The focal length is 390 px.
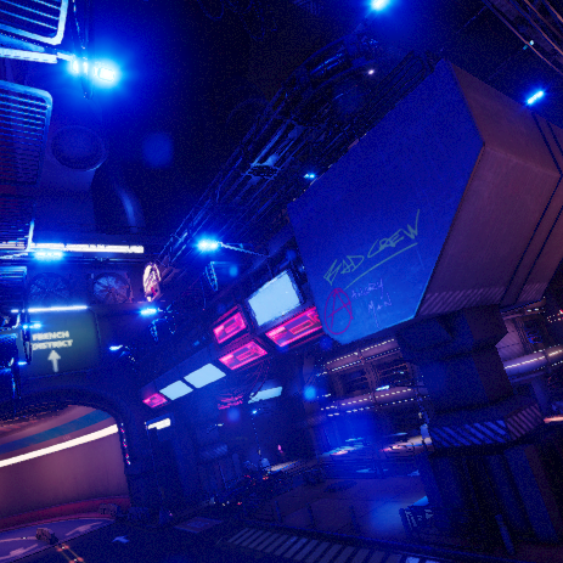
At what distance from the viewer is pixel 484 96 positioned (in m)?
12.3

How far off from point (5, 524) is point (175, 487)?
3235cm

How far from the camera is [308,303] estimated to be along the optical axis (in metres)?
16.0

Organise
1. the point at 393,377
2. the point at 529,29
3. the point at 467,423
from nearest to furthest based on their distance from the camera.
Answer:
the point at 529,29 < the point at 467,423 < the point at 393,377

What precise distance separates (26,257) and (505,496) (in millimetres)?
38373

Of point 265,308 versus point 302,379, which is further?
point 302,379

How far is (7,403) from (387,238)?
32.7 m

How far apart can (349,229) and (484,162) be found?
442 cm

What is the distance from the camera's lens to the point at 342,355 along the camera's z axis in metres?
40.9

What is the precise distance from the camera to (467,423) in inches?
534

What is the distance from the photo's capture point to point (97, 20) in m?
62.5

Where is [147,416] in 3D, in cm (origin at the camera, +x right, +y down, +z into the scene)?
(-1197, 1215, 3317)

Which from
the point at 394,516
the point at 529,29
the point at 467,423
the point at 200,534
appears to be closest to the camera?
the point at 529,29

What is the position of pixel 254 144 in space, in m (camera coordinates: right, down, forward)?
(-1.78, -8.69, 26.22)

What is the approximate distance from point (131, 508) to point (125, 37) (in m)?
69.1

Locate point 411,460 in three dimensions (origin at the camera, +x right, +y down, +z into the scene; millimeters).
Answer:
(9148, 12685, 26555)

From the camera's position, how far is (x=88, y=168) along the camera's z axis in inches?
1518

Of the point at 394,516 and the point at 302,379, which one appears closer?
the point at 394,516

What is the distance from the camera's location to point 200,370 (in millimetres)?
24205

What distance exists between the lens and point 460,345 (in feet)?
45.5

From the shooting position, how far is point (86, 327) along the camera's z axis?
32.8 metres

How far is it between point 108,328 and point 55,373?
609cm

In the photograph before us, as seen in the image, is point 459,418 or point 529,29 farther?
point 459,418
